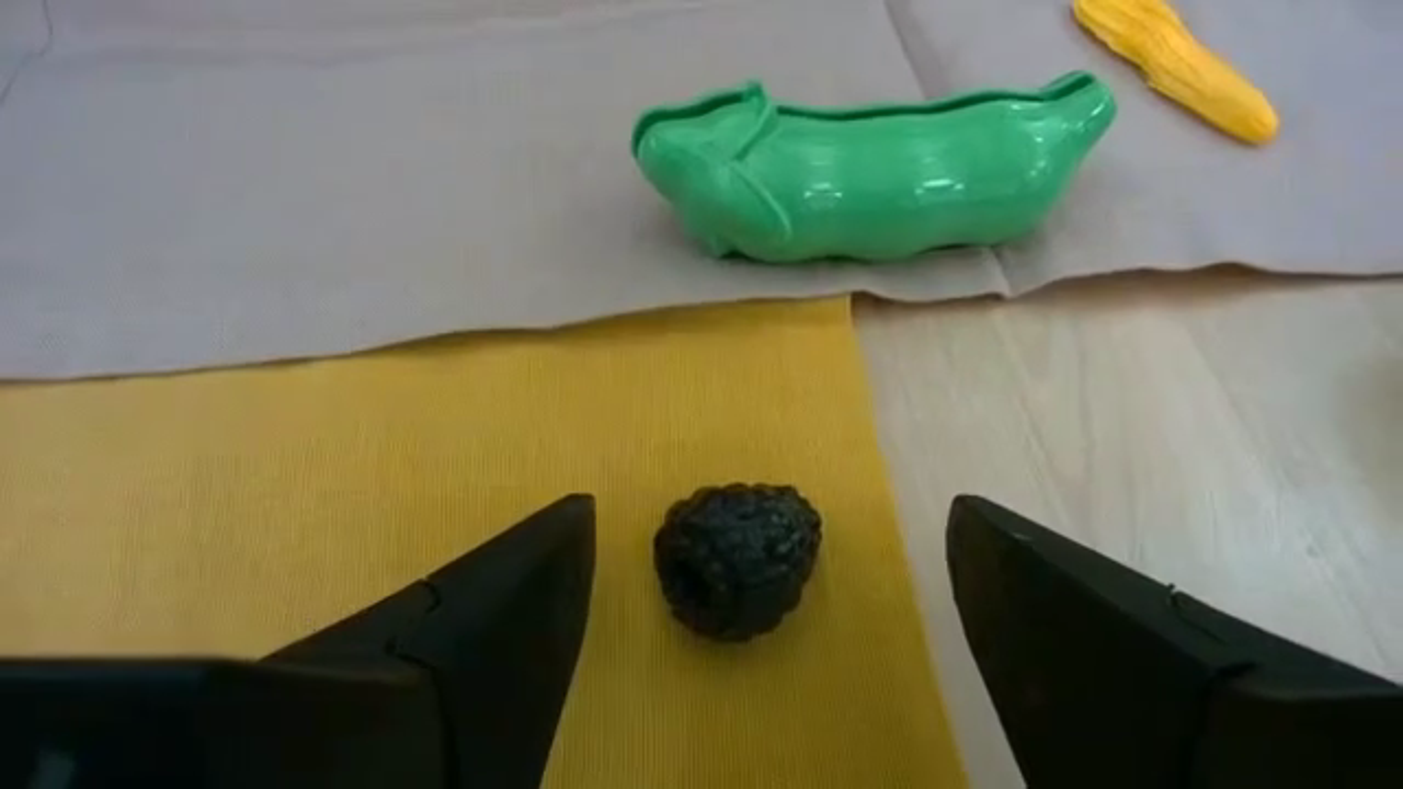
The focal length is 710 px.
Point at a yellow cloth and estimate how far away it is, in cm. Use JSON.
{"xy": [231, 500], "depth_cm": 11.7}
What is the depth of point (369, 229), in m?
0.148
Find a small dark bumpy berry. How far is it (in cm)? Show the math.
Location: (737, 538)
Endpoints: (656, 563), (814, 563)
Size in pixels = 814 - 656 = 158 px
True size ~ 2.4 cm
Depth = focal length * true size / size in pixels = 710 * 2.4 / 158 = 10.8 cm
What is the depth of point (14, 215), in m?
0.144
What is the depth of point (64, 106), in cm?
16.1
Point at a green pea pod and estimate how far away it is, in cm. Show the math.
Location: (880, 183)
Endpoints: (648, 177), (1080, 163)
Size in pixels = sqrt((1080 - 648)**2 + (177 - 163)**2) = 432 px
True size ~ 8.6 cm
Depth = focal length * true size / size in pixels = 710 * 8.6 / 432 = 14.1 cm
